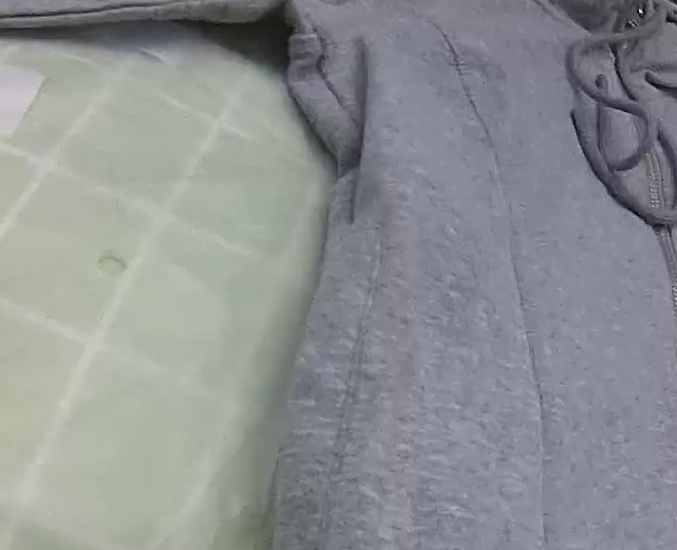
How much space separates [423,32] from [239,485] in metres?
0.207

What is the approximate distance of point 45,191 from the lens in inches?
7.67

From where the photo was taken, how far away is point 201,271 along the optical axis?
0.661ft

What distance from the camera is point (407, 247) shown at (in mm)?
191

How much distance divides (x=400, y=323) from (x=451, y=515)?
0.049m

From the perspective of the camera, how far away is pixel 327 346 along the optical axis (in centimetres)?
17.0

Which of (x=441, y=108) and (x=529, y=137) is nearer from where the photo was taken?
(x=441, y=108)

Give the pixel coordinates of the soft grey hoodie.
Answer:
(488,321)

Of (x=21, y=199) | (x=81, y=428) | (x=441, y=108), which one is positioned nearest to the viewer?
(x=81, y=428)

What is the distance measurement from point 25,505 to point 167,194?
100mm

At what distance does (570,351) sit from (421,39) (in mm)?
144

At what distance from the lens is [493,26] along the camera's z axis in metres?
0.336

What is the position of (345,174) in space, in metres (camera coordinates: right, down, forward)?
(0.002, -0.032, 0.232)

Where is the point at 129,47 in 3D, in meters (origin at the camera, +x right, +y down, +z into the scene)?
(-0.072, -0.081, 0.241)

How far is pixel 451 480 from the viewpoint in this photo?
0.486 ft

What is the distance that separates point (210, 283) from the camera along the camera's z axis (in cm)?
20.0

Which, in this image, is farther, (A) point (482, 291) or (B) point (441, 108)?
(B) point (441, 108)

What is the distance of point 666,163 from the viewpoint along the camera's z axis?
33.6 cm
